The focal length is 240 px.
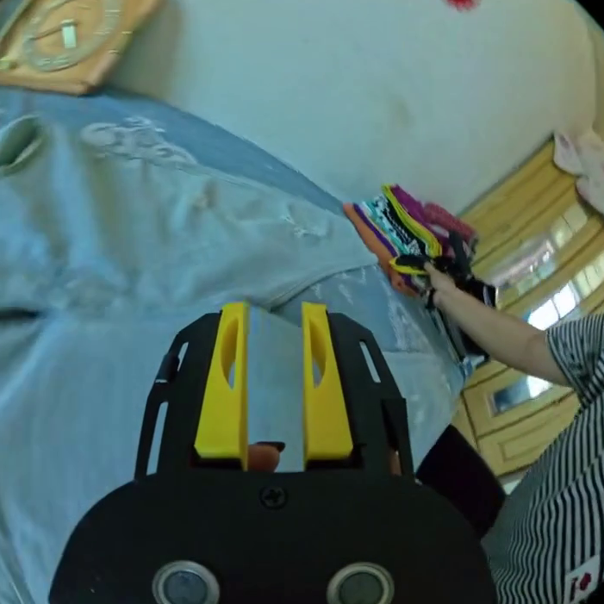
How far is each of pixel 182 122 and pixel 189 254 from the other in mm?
468

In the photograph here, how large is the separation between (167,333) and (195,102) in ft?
2.317

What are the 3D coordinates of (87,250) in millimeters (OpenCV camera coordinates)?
(-194, -51, 163)

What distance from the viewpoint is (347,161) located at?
34.82 inches

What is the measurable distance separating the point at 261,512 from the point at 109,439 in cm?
14.6

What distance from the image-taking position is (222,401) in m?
0.070

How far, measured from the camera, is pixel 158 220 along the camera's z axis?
261mm

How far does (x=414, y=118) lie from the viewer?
0.783 meters

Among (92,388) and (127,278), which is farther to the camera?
(127,278)

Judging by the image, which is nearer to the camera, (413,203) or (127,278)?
(127,278)

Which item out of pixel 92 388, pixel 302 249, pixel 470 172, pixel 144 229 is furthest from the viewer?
pixel 470 172

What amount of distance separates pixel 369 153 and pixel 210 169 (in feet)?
2.409

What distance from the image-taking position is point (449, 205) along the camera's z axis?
136.2 cm

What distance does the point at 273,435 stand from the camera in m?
0.207

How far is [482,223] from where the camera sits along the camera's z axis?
139.8cm

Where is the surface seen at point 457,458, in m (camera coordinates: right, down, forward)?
(0.356, 0.335, 0.407)

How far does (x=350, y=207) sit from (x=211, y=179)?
683mm

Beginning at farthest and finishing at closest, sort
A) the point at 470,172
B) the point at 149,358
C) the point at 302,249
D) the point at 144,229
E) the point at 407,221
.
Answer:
the point at 470,172, the point at 407,221, the point at 302,249, the point at 144,229, the point at 149,358

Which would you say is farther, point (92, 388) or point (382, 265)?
point (382, 265)

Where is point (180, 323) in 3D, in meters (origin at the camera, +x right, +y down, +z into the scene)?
(-0.112, 0.019, 0.206)

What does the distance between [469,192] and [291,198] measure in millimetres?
1399

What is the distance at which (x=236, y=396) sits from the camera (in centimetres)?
7.2

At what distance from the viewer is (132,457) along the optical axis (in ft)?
0.379
